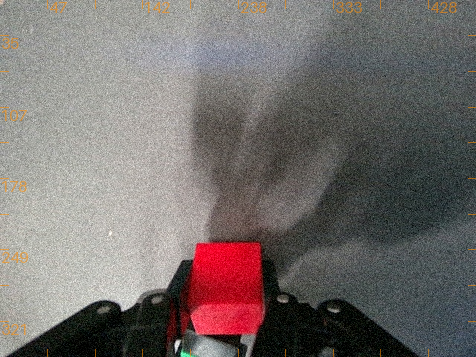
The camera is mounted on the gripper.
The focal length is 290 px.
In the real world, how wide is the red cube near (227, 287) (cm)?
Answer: about 3.5 cm
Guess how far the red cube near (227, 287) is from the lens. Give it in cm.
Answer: about 13.4 cm
